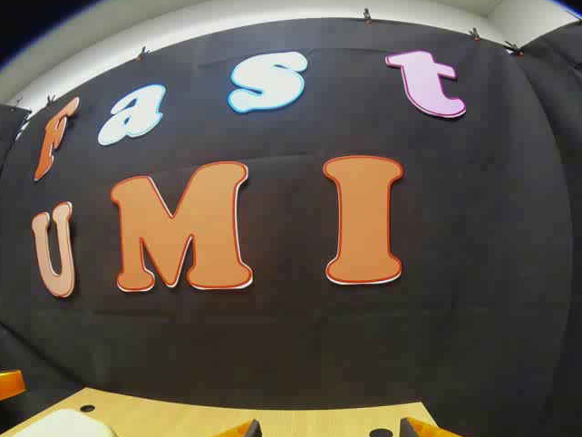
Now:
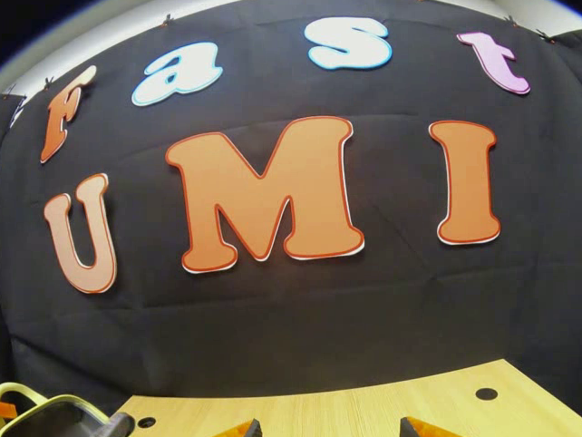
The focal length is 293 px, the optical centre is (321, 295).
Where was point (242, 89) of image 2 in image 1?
[174, 133]
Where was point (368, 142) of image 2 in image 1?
[264, 183]
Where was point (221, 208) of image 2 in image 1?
[144, 240]
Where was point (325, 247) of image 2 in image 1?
[219, 280]
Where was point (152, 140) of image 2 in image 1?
[108, 176]
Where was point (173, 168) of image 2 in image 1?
[114, 204]
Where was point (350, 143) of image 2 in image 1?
[245, 186]
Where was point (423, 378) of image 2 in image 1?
[322, 409]
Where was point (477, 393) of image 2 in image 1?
[371, 432]
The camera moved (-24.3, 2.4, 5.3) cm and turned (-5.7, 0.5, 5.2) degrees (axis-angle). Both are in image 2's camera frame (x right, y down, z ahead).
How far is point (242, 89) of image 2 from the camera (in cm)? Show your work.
In image 1: (174, 133)
Lens distortion: too large to triangulate
Estimated depth: about 43.1 cm
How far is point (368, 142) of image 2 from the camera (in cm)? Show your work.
In image 1: (264, 183)
Lens distortion: too large to triangulate
Estimated depth: about 48.8 cm
